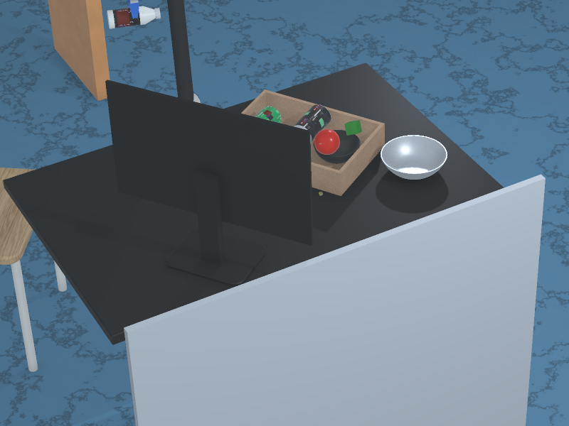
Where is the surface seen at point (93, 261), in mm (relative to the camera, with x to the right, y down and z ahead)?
(-488, 124, 4239)

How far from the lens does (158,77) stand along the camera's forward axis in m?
6.355

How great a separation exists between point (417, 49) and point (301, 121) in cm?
202.1

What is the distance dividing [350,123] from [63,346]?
1.256 metres

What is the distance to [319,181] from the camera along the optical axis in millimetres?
4434

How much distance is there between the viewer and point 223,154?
13.147ft

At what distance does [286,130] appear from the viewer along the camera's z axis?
3872mm

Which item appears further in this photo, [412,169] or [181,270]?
[412,169]

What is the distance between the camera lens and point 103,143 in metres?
6.021

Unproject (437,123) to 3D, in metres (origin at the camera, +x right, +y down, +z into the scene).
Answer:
(0.557, -0.328, 6.054)

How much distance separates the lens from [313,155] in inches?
179.92

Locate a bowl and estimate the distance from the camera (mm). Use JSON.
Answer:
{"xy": [413, 156], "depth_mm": 4544}

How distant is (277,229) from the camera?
4072 millimetres

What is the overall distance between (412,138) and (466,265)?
1.471 feet

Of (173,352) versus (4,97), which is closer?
(173,352)

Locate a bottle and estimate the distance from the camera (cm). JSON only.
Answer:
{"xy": [127, 18], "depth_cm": 459.3}

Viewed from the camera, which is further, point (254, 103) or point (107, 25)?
point (107, 25)

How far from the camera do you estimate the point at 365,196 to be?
4.421m

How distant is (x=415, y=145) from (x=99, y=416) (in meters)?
1.251
